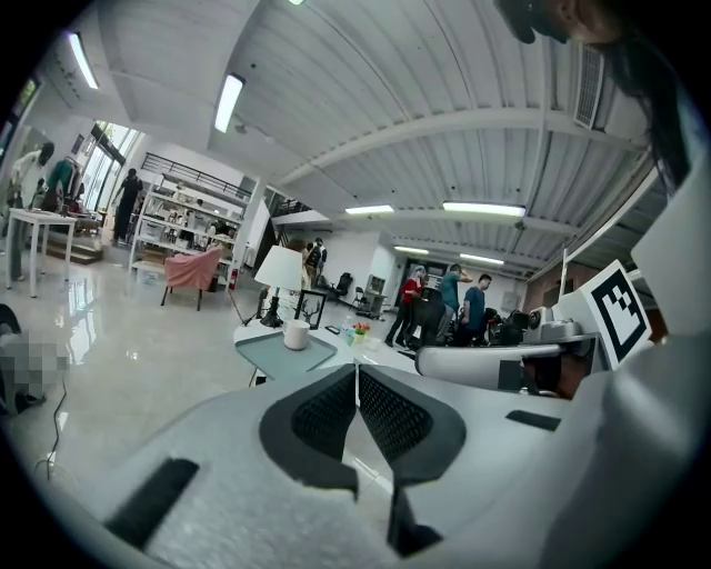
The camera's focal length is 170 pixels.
> In this image, which is closer: the spot at pixel (238,378) or the spot at pixel (223,299)? Answer in a sentence.
I'd say the spot at pixel (238,378).
> Range to the lamp @ (279,270)? Round it. Tell me briefly.
0.6 m.
> Of the two, the spot at pixel (422,168) and the spot at pixel (444,390), which one is farther back? Answer in a sentence.
That would be the spot at pixel (422,168).
